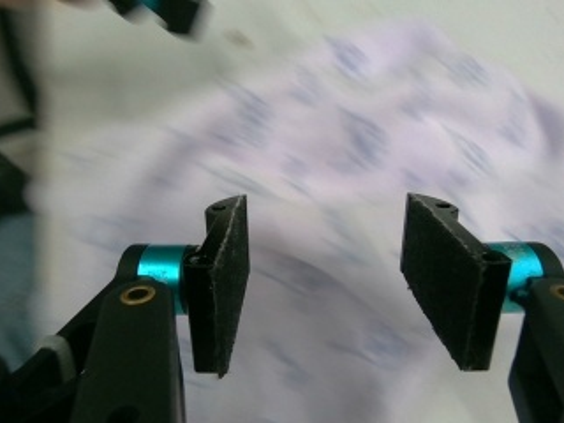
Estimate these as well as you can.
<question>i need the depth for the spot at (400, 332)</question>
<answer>roughly 17.7 cm</answer>
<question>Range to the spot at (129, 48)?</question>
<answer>roughly 34.7 cm</answer>
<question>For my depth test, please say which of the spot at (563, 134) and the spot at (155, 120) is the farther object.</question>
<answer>the spot at (155, 120)</answer>
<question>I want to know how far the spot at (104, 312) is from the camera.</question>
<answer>roughly 6.2 cm</answer>
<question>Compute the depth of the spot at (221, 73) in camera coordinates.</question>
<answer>roughly 30.8 cm</answer>
